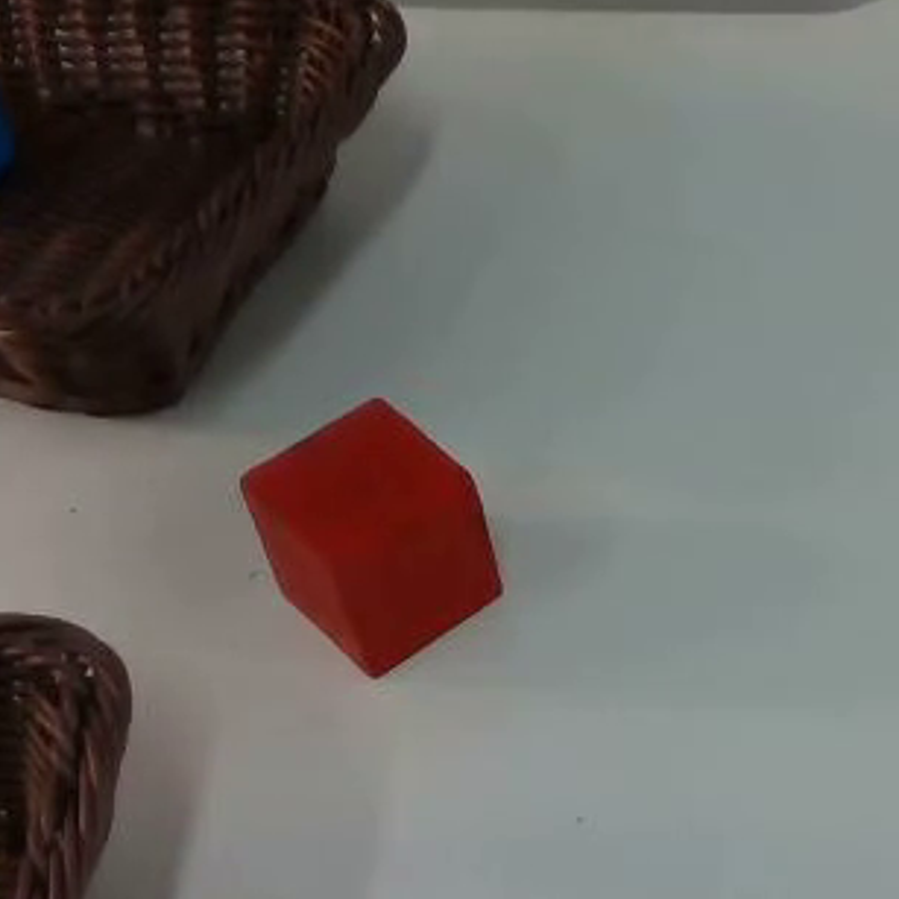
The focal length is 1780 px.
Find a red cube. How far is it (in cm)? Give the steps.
Pixel: (370, 516)
Opposite edges: (317, 431), (436, 636)
Span in the image = √((436 - 317)² + (636 - 431)²) = 237 px
True span ≈ 6.7 cm
Distance = focal length × true span / span in the image = 1780 × 6.7 / 237 = 50.3 cm
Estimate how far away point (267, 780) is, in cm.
48.7
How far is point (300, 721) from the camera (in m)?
0.500
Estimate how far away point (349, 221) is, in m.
0.653
